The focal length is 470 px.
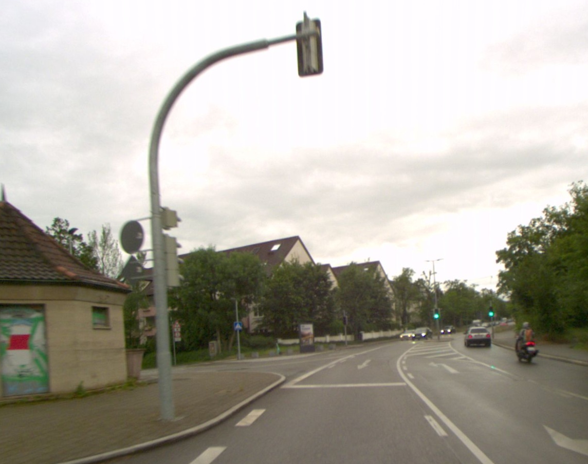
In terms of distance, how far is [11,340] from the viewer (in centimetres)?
1058

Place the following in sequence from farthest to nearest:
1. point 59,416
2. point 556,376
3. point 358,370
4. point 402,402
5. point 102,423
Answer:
1. point 358,370
2. point 556,376
3. point 402,402
4. point 59,416
5. point 102,423

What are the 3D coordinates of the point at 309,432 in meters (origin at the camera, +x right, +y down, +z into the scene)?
(0.26, 3.28, 7.26)

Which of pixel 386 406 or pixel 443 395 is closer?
pixel 386 406

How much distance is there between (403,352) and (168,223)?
23478mm

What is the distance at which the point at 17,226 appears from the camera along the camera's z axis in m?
12.6

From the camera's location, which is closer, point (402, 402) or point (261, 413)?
point (261, 413)

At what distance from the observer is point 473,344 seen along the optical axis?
2919 centimetres

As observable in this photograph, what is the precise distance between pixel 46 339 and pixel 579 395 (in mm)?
11973

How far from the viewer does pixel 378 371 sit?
17092mm

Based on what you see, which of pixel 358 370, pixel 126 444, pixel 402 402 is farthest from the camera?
pixel 358 370

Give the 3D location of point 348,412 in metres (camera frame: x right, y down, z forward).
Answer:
(1.10, 3.59, 8.79)

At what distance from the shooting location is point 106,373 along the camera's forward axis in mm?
11898

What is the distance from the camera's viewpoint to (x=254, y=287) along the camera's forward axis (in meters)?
45.4

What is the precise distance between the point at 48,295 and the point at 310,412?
6.27 meters

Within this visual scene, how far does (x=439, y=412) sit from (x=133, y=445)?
17.9 feet

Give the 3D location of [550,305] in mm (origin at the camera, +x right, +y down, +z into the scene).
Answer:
(18038, 4945, 30527)

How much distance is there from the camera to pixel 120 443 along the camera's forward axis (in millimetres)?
6871

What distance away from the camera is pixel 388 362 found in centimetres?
2108

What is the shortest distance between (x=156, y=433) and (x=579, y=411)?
24.9 ft

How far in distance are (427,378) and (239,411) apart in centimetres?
737

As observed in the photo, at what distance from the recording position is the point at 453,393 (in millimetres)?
10629

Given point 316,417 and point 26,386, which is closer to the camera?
point 316,417
